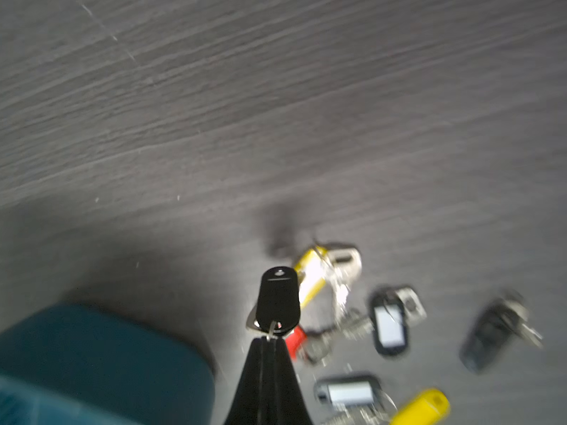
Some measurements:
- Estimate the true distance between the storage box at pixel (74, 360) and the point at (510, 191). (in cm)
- around 25.8 centimeters
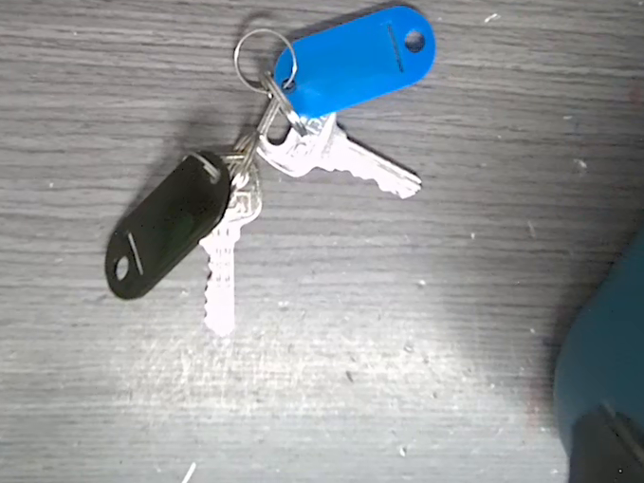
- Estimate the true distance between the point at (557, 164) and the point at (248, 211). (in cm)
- around 9.7 centimeters
